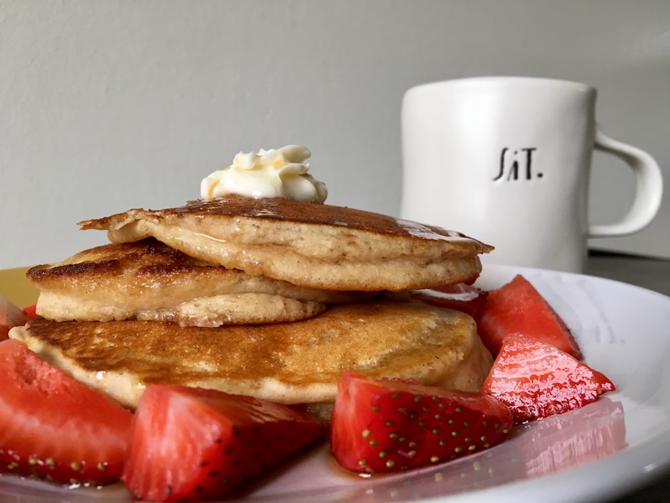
**How wide is the white ceramic mug where the fingers would close on it?
(A) 0.044 m
(B) 0.069 m
(C) 0.108 m**
(C)

**How wide is the mug handle, for grasping purposes?
(A) 0.017 m
(B) 0.035 m**
(B)

**Compute the real length of the pancake located at 267,352.
(A) 0.052 m
(B) 0.103 m**
(B)

